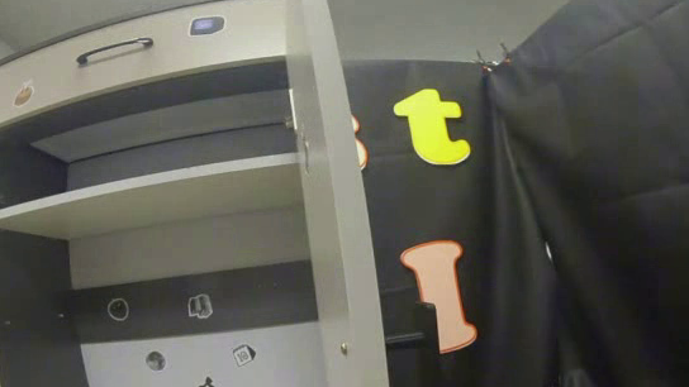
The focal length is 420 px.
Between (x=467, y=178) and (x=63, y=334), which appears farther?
(x=467, y=178)

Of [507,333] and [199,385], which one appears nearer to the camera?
[199,385]

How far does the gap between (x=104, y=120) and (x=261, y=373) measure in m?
0.55

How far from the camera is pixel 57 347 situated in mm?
518

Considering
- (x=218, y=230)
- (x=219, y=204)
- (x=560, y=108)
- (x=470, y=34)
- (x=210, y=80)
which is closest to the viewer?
(x=210, y=80)

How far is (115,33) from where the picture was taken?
49.6cm

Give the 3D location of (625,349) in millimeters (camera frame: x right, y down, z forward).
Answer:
(645, 345, 694)

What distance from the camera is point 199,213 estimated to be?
2.065ft

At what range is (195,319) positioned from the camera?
643mm

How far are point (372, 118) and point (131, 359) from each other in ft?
2.99

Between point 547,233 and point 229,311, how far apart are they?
2.675 feet

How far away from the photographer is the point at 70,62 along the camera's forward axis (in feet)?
1.57

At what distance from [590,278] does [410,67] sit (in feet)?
2.84

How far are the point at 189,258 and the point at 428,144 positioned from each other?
744 mm

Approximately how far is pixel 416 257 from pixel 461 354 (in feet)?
1.03

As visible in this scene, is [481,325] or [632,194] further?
[481,325]

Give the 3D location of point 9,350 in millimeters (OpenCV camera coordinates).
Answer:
(-485, 221, 395)

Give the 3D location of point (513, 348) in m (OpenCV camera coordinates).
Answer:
(0.461, 0.441, 0.942)

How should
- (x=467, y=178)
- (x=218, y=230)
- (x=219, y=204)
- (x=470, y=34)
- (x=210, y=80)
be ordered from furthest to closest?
1. (x=470, y=34)
2. (x=467, y=178)
3. (x=218, y=230)
4. (x=219, y=204)
5. (x=210, y=80)

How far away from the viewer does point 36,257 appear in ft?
1.72

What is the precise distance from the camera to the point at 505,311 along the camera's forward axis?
0.99m

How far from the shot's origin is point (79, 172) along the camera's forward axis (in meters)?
0.66

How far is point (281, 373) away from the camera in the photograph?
0.64 metres
